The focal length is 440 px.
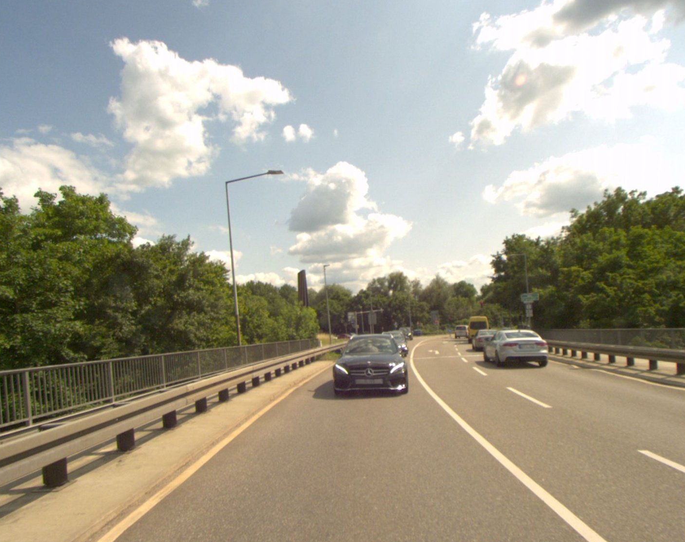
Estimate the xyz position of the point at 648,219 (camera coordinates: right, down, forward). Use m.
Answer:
(34.36, -5.50, 50.75)

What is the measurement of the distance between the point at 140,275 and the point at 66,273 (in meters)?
2.69

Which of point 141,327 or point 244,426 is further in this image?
point 141,327

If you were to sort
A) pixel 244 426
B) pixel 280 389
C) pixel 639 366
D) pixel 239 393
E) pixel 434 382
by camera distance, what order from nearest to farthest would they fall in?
pixel 244 426 < pixel 239 393 < pixel 280 389 < pixel 434 382 < pixel 639 366

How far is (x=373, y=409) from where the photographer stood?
903cm

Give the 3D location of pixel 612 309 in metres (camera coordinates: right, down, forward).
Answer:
(19.26, 2.85, 31.33)

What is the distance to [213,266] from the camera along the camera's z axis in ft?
68.8

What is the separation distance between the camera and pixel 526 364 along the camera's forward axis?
603 inches

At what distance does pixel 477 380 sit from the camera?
44.6 ft

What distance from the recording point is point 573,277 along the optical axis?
36.0 meters

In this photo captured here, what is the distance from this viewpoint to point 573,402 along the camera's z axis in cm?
926

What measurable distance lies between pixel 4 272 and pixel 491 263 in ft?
181

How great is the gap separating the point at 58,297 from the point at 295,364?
9.26 m

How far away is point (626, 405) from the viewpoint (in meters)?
8.66

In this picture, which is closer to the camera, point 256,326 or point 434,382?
point 434,382

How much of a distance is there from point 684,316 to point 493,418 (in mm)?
30837

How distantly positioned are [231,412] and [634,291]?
31459 millimetres

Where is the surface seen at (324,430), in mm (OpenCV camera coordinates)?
(-313, 2706, 7212)

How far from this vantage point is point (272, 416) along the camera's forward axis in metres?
8.44

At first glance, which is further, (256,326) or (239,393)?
(256,326)

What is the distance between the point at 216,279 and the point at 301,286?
178 feet

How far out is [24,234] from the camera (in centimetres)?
1651

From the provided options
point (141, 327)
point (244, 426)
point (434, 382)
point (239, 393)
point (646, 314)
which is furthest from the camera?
point (646, 314)
